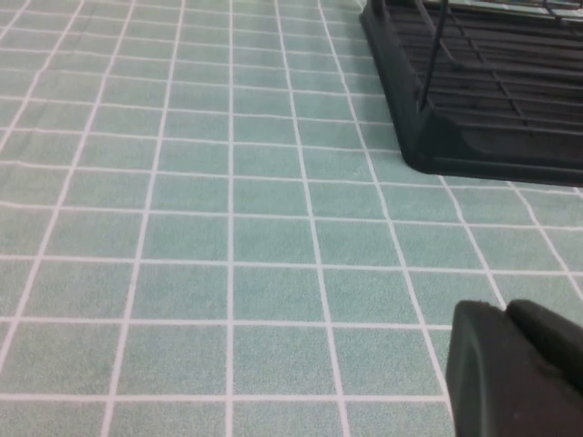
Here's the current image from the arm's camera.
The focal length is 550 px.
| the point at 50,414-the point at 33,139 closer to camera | the point at 50,414 |
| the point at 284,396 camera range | 9.7 in |
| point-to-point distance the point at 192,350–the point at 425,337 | 4.5 in |
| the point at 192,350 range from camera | 10.3 in |
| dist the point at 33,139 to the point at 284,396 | 10.2 in |
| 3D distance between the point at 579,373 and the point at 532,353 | 0.3 in |
